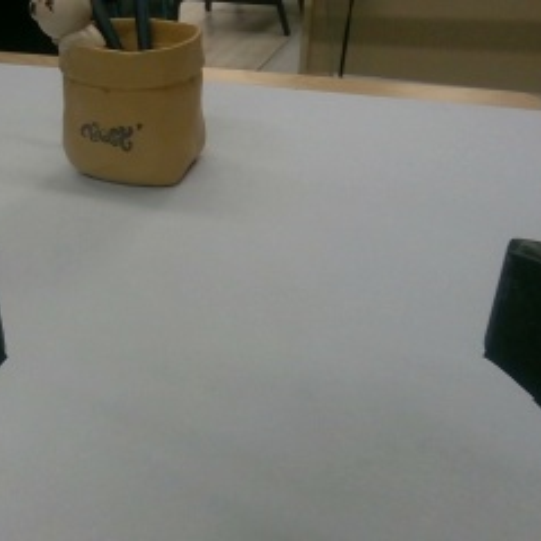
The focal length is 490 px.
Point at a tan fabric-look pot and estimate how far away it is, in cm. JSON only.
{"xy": [134, 131], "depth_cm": 26.3}
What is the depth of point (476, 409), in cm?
16.2
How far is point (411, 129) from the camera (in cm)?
33.9
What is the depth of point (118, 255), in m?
0.237
